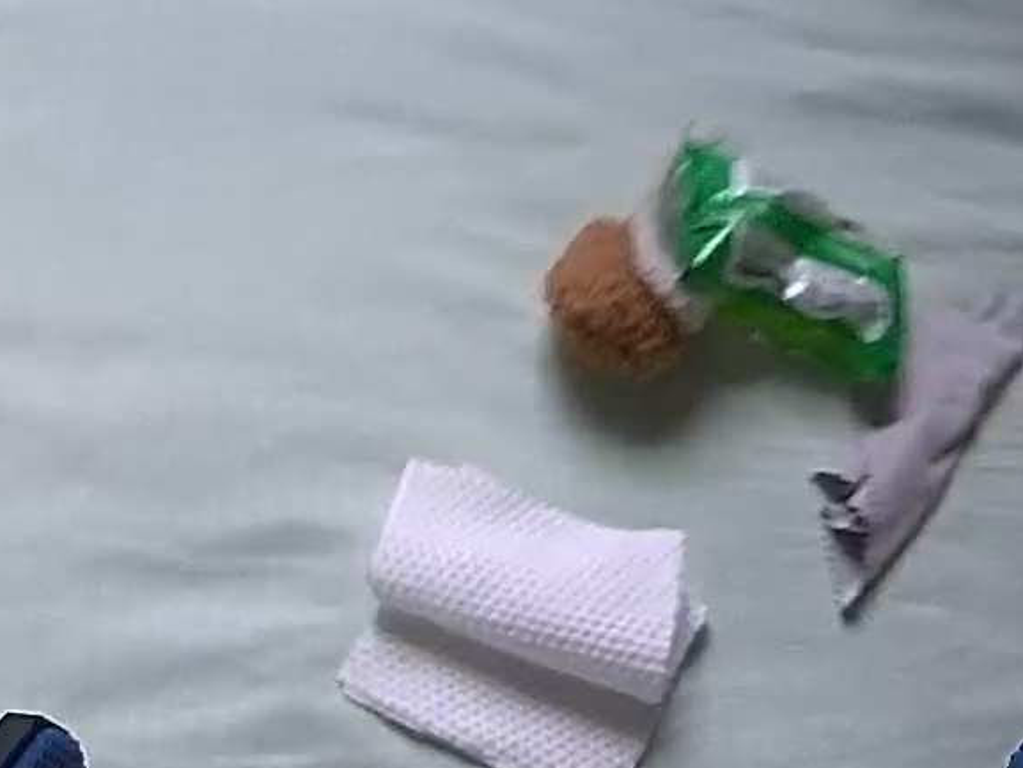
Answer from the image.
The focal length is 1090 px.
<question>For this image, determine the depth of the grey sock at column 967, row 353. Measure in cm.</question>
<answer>38 centimeters</answer>
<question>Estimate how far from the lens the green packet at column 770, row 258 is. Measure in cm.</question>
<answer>36 centimeters</answer>
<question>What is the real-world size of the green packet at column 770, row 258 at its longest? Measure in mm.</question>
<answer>101 millimeters</answer>
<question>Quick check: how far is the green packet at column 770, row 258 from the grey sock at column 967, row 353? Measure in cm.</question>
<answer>9 centimeters</answer>
